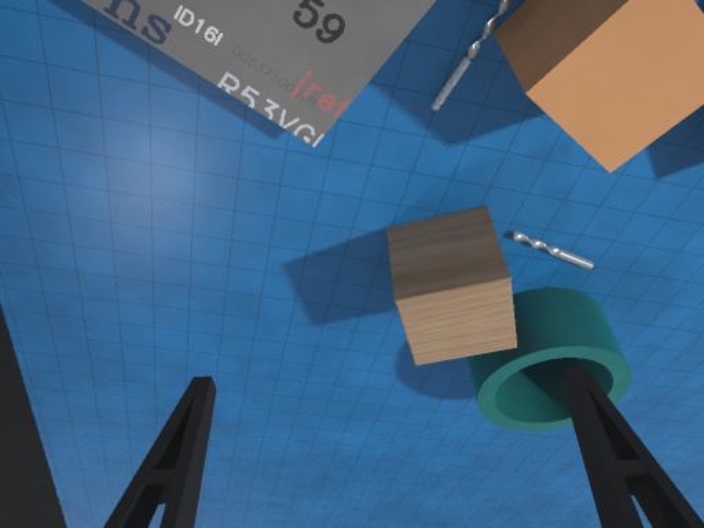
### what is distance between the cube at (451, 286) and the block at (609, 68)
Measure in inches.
Around 5 in.

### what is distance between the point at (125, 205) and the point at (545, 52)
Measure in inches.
Around 9 in.

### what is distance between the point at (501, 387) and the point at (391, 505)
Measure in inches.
Around 10 in.

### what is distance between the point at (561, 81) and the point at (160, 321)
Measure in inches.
Around 11 in.

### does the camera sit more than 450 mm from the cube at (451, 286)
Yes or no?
No

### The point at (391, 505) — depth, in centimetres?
The point at (391, 505) sits about 60 cm away.

